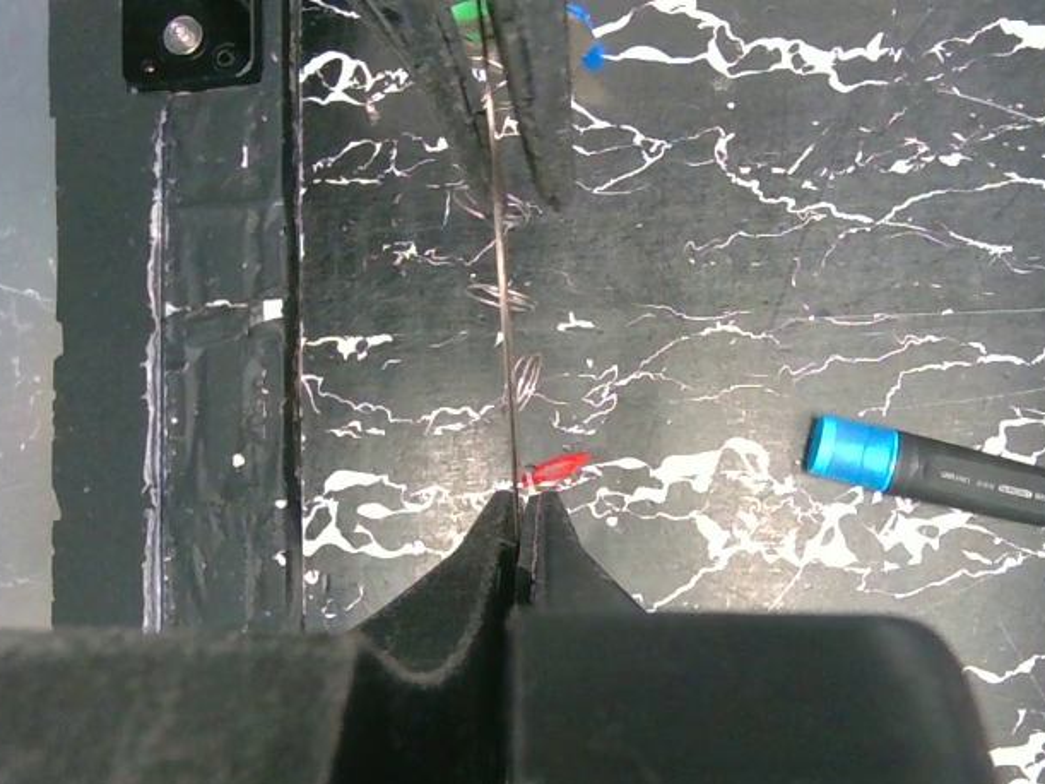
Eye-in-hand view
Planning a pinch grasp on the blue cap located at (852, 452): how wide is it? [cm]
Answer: About 2.5 centimetres, judging by the image.
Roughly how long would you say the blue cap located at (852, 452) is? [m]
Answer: My estimate is 0.036 metres.
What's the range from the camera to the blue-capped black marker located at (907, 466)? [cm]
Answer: 30.7 centimetres, roughly.
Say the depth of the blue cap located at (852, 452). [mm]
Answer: The blue cap located at (852, 452) sits about 310 millimetres away.
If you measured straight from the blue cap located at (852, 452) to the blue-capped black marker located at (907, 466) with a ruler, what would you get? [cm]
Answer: My estimate is 2.3 centimetres.
